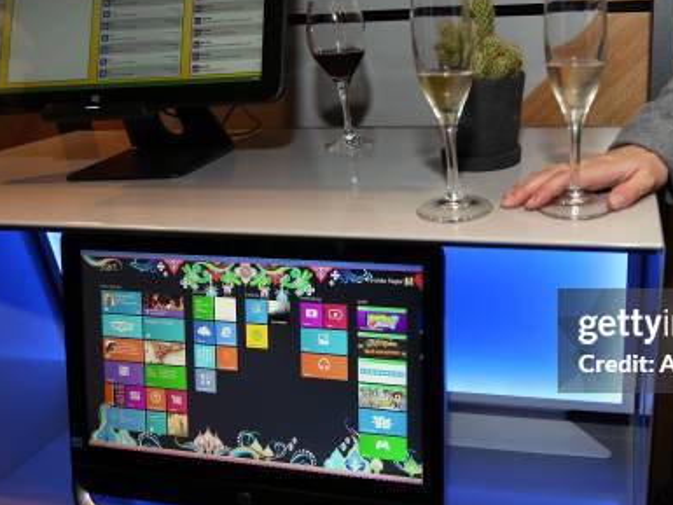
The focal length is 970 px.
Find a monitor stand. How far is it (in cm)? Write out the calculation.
Pixel: (163, 149)
Edge pixels: (69, 177), (224, 130)
Apparent size = √((224 - 69)² + (177 - 130)²) = 162 px
Actual size ≈ 20.6 cm
Distance from the camera = focal length · actual size / apparent size = 970 · 20.6 / 162 = 123.3 cm
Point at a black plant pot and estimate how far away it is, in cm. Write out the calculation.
Pixel: (492, 124)
Edge pixels: (478, 172), (504, 79)
Apparent size = √((504 - 478)² + (172 - 79)²) = 97 px
Actual size ≈ 10.9 cm
Distance from the camera = focal length · actual size / apparent size = 970 · 10.9 / 97 = 109.0 cm
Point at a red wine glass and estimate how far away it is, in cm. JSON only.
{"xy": [339, 56], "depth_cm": 123.2}
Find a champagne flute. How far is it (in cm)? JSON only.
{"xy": [444, 79], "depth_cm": 90.6}
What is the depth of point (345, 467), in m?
1.048
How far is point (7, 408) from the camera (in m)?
1.216
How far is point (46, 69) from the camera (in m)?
1.143
